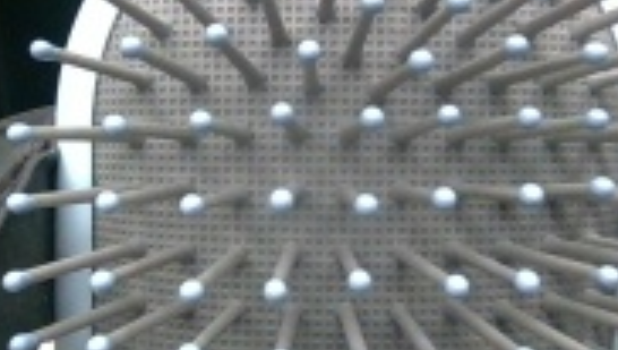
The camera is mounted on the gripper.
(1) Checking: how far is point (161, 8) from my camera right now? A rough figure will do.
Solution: 9 cm.
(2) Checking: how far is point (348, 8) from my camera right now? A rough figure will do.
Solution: 9 cm.
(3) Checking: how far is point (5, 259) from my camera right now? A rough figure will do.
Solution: 8 cm.
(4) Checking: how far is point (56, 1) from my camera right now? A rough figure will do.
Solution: 135 cm.
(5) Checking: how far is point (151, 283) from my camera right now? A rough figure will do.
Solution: 9 cm.
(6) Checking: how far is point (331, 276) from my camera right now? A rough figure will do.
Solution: 9 cm.
